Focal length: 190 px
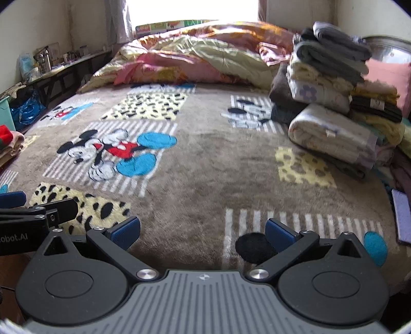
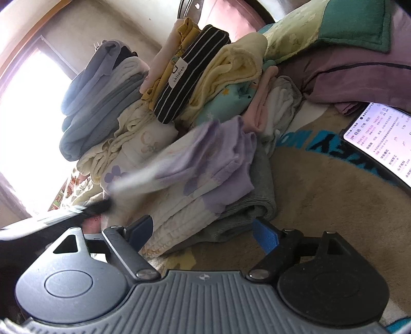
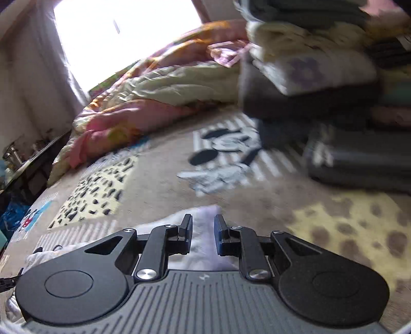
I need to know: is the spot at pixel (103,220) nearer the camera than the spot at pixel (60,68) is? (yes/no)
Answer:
yes
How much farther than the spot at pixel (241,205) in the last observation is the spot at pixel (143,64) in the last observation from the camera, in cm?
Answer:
about 64.2 cm
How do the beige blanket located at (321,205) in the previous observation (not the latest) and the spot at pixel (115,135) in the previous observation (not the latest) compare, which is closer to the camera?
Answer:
the beige blanket located at (321,205) in the previous observation (not the latest)
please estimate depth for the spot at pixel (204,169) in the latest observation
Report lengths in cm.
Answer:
about 34.5 cm
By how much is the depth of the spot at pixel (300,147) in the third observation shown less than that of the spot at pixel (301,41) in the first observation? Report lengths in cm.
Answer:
10.8 cm
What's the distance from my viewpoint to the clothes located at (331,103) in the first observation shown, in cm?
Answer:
about 44.4 cm
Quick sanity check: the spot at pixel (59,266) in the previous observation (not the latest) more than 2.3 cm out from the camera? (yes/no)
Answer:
yes
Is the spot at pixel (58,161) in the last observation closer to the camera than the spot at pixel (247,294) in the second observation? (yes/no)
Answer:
no
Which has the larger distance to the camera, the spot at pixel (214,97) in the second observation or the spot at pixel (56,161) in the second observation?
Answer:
the spot at pixel (56,161) in the second observation
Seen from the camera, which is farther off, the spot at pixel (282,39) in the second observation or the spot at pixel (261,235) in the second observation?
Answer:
the spot at pixel (282,39) in the second observation
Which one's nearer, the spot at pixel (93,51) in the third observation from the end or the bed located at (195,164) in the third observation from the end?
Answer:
the bed located at (195,164) in the third observation from the end
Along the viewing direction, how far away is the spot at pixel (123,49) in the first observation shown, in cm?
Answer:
about 106.5 cm
